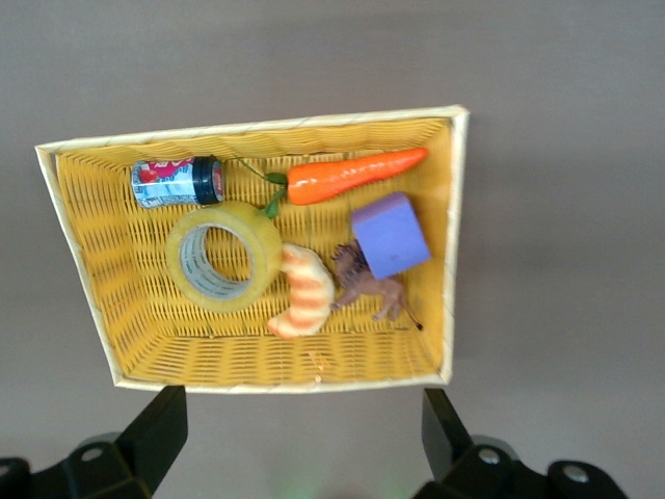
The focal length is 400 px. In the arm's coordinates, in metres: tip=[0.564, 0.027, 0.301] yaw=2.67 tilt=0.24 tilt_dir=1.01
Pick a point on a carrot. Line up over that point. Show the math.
Carrot: at (313, 182)
Going straight down, the gripper lands at: (327, 213)
Offset right in the picture: about -0.012 m
Offset up in the picture: about 0.041 m
Picture right, in the arm's axes = (cos(yaw), sin(yaw)) = (cos(2.67), sin(2.67)) = (-0.891, 0.454)
Picture up, in the arm's axes = (-sin(yaw), cos(yaw)) = (-0.454, -0.891)
Move = offset right * picture right + offset up * picture up = -0.012 * (-0.891, 0.454) + 0.041 * (-0.454, -0.891) = (-0.008, -0.042) m
Goal = tip + move = (0.564, 0.027) + (-0.008, -0.042) = (0.556, -0.015) m
Length of the move = sqrt((-0.008)^2 + (-0.042)^2) = 0.043 m
Lined up before moving (within 0.02 m)? 0.043 >= 0.02, so no
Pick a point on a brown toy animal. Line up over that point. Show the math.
Brown toy animal: at (354, 276)
Going straight down, the gripper lands at: (327, 213)
Offset right in the picture: about 0.029 m
Offset up in the picture: about -0.064 m
Picture right, in the arm's axes = (cos(yaw), sin(yaw)) = (cos(2.67), sin(2.67)) = (-0.891, 0.454)
Picture up, in the arm's axes = (-sin(yaw), cos(yaw)) = (-0.454, -0.891)
Move = offset right * picture right + offset up * picture up = 0.029 * (-0.891, 0.454) + (-0.064) * (-0.454, -0.891) = (0.003, 0.070) m
Goal = tip + move = (0.564, 0.027) + (0.003, 0.070) = (0.567, 0.097) m
Length of the move = sqrt(0.003^2 + 0.070^2) = 0.070 m
Lined up before moving (within 0.02 m)? 0.070 >= 0.02, so no
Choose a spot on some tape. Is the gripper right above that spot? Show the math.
Tape: at (213, 291)
Going straight down, the gripper lands at: (327, 213)
Offset right in the picture: about -0.121 m
Offset up in the picture: about -0.073 m
Picture right, in the arm's axes = (cos(yaw), sin(yaw)) = (cos(2.67), sin(2.67)) = (-0.891, 0.454)
Picture up, in the arm's axes = (-sin(yaw), cos(yaw)) = (-0.454, -0.891)
Move = offset right * picture right + offset up * picture up = -0.121 * (-0.891, 0.454) + (-0.073) * (-0.454, -0.891) = (0.141, 0.010) m
Goal = tip + move = (0.564, 0.027) + (0.141, 0.010) = (0.705, 0.037) m
Length of the move = sqrt(0.141^2 + 0.010^2) = 0.141 m
Lined up (within 0.02 m)? 0.141 >= 0.02, so no
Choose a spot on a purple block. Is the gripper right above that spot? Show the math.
Purple block: at (387, 228)
Going straight down, the gripper lands at: (327, 213)
Offset right in the picture: about 0.059 m
Offset up in the picture: about -0.001 m
Picture right, in the arm's axes = (cos(yaw), sin(yaw)) = (cos(2.67), sin(2.67)) = (-0.891, 0.454)
Picture up, in the arm's axes = (-sin(yaw), cos(yaw)) = (-0.454, -0.891)
Move = offset right * picture right + offset up * picture up = 0.059 * (-0.891, 0.454) + (-0.001) * (-0.454, -0.891) = (-0.052, 0.028) m
Goal = tip + move = (0.564, 0.027) + (-0.052, 0.028) = (0.512, 0.055) m
Length of the move = sqrt((-0.052)^2 + 0.028^2) = 0.059 m
Lined up (within 0.02 m)? 0.059 >= 0.02, so no
